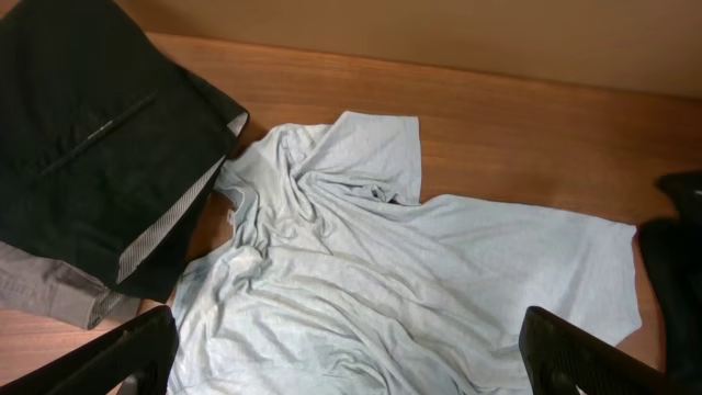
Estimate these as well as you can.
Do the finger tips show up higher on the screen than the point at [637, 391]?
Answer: yes
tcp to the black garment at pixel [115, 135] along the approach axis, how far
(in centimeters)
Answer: about 26.9 cm
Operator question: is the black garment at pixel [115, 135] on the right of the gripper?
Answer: no
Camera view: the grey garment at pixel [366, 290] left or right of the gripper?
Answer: right
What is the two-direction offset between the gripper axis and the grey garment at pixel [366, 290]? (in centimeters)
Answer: 2.0 cm right; 23.4 cm down
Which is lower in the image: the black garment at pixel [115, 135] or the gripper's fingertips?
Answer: the gripper's fingertips
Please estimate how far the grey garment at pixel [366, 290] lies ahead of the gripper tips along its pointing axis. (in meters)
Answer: about 0.287 m
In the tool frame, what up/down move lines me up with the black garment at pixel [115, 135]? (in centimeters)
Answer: 2.6 cm down
